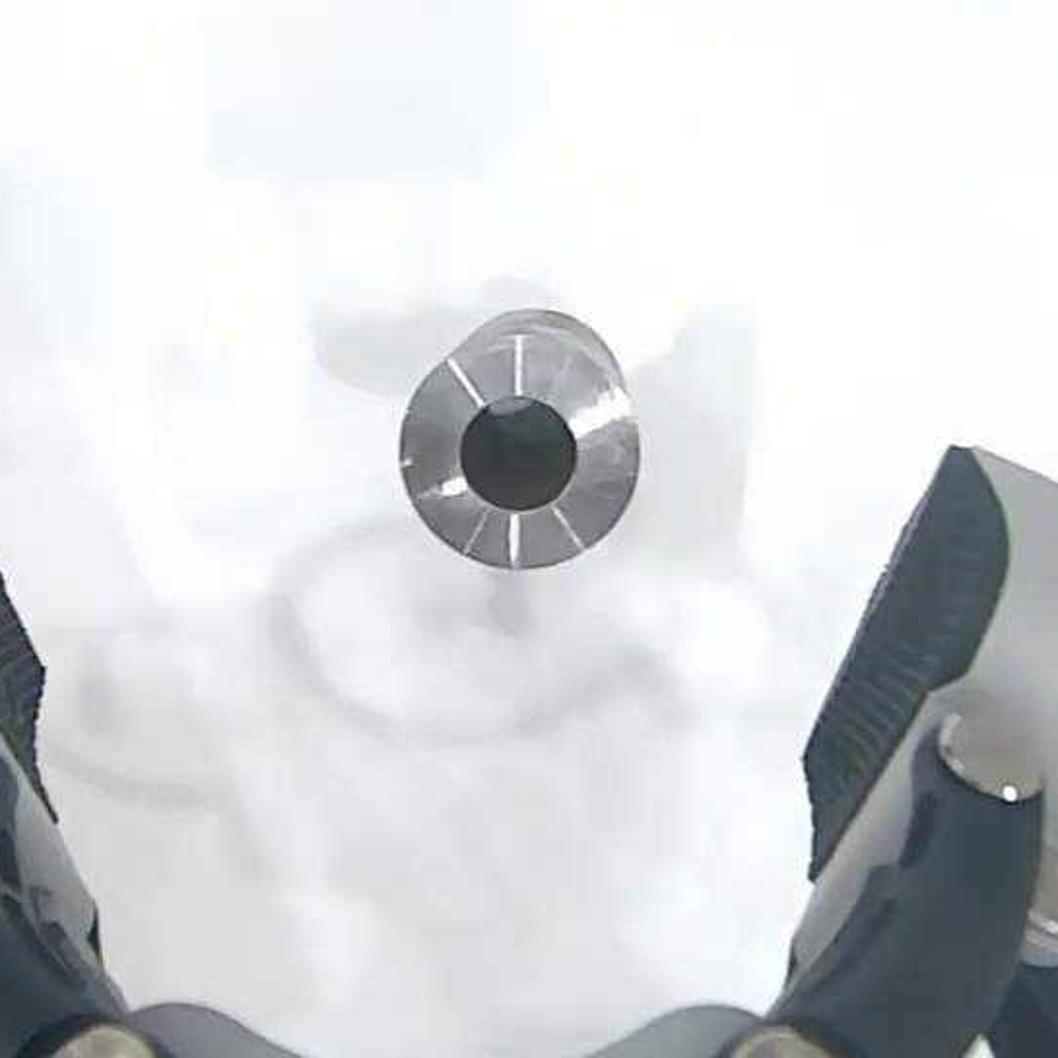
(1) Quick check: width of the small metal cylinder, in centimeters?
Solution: 4 cm
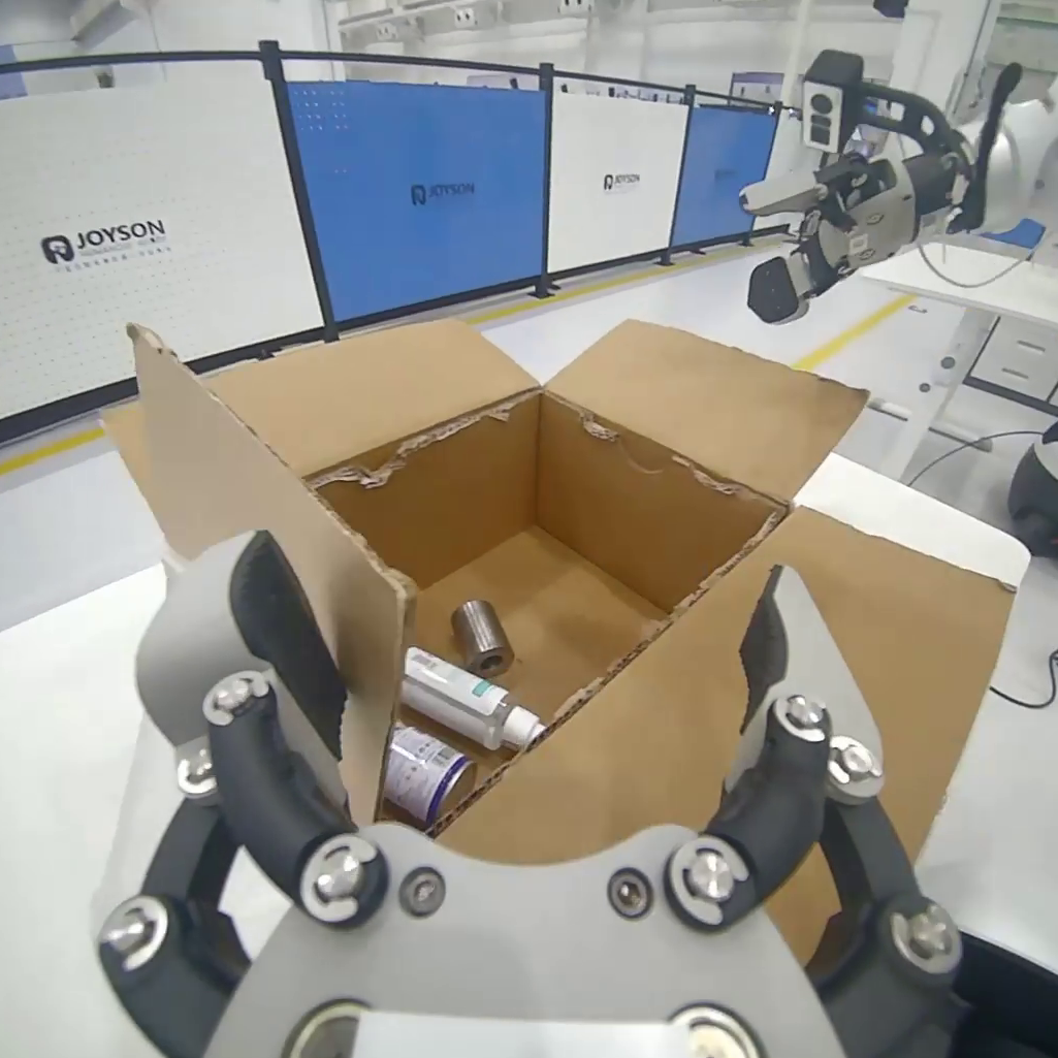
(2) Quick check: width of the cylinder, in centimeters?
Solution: 4 cm
